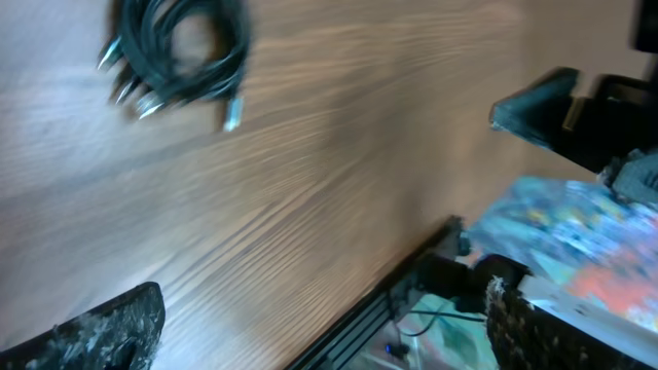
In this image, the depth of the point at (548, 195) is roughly 92.6 centimeters.
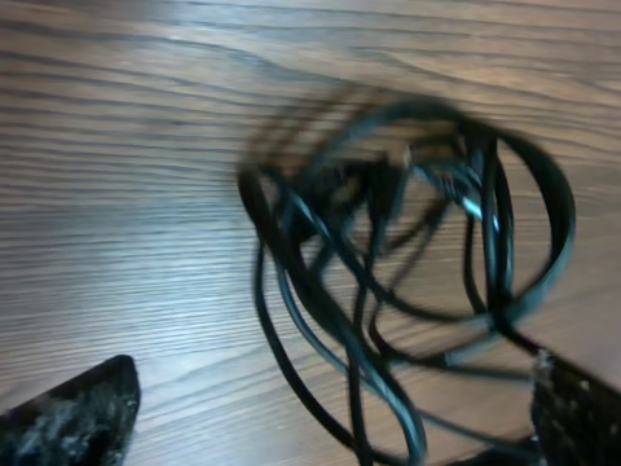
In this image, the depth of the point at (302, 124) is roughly 19.0 centimeters.
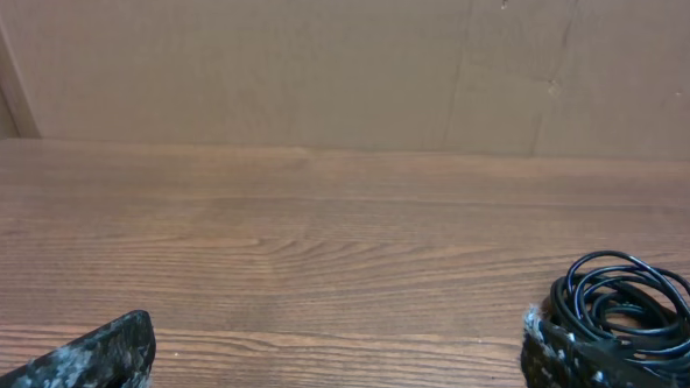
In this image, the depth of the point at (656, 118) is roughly 59.1 centimeters.
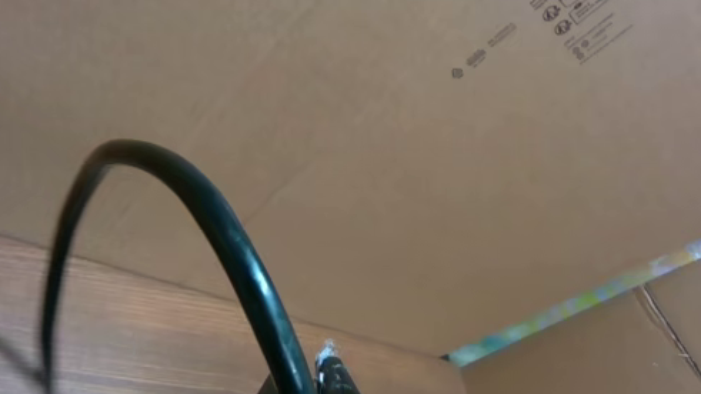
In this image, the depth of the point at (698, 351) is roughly 80.6 centimeters.
